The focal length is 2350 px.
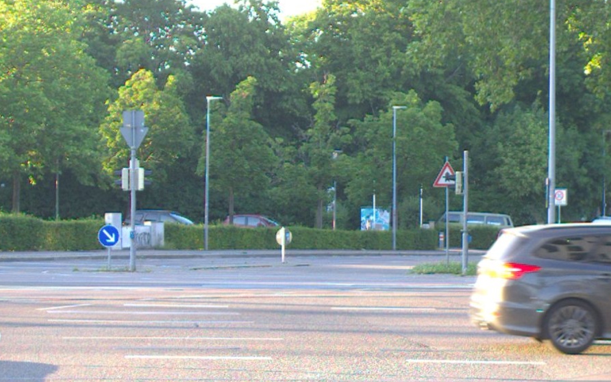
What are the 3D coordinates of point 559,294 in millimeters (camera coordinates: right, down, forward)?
(2875, 1164, 26543)

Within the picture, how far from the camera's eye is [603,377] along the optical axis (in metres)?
23.9

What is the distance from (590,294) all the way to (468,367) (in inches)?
96.9

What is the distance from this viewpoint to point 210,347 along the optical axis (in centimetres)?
2646

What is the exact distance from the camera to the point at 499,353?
87.2 feet

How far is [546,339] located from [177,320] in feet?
21.1

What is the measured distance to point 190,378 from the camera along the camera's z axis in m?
22.6

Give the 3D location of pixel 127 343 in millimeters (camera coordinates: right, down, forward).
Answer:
(-2060, 1755, 27112)

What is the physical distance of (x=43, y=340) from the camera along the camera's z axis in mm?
27071

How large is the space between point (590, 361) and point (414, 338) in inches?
136

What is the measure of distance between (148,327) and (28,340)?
295cm

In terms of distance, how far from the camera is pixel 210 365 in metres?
24.2

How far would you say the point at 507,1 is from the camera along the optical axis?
6832 cm

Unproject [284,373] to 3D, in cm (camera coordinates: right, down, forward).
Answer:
(-21, 182, 2351)

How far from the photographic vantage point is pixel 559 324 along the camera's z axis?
26604 millimetres

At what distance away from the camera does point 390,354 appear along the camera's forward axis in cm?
2603

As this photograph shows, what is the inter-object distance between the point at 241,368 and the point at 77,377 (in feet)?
6.71
